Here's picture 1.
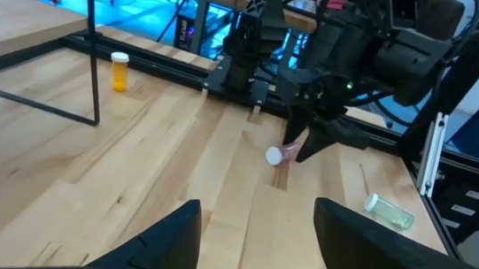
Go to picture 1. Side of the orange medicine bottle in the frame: left.
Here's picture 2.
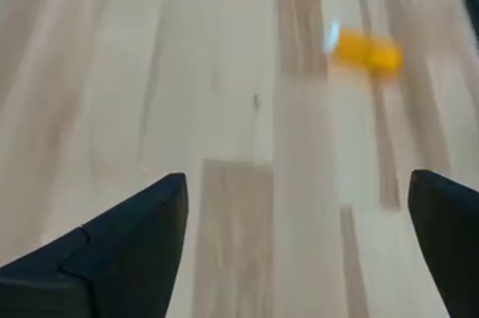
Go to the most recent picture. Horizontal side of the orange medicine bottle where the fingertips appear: left
